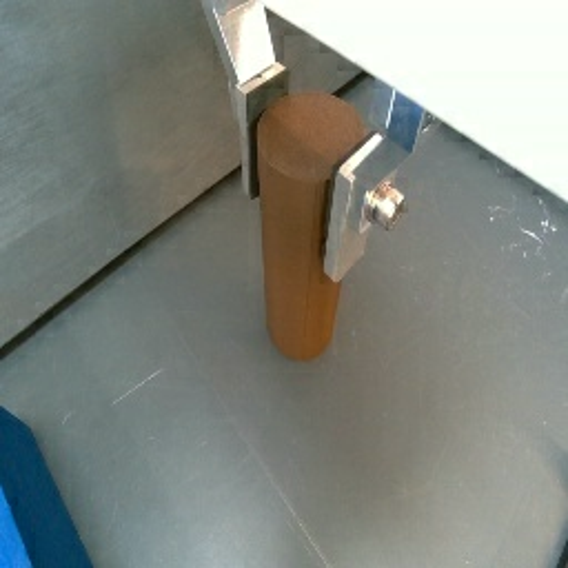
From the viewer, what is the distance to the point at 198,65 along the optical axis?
0.810 ft

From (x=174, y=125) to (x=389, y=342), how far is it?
0.588 ft

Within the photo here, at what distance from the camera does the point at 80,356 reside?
0.205 m

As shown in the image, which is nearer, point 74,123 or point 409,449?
point 409,449

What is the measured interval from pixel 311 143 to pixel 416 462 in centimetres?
12.5

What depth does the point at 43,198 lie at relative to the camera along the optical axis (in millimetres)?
207

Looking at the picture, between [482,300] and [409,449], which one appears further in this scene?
[482,300]

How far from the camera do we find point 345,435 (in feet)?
0.581

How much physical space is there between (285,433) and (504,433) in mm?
111

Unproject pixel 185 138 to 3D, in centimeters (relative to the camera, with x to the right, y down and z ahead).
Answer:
(-6.5, -7.9, 24.6)

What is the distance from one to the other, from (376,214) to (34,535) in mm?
149

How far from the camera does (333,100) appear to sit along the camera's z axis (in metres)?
0.143

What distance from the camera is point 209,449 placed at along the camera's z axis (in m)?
0.177

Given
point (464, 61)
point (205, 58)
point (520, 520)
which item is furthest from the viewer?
point (205, 58)

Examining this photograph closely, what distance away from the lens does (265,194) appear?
140mm

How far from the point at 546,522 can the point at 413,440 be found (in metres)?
0.060

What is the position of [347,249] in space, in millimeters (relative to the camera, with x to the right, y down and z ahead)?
(26, -10, 131)

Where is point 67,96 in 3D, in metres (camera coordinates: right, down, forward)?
(-0.128, -0.087, 0.211)

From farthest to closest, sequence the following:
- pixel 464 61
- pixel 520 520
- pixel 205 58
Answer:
pixel 205 58 > pixel 520 520 > pixel 464 61

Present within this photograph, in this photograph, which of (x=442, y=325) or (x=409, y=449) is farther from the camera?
(x=442, y=325)

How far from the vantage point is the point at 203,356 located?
20.2 cm

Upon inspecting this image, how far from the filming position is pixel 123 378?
19.7 cm

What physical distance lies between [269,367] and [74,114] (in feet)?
0.548
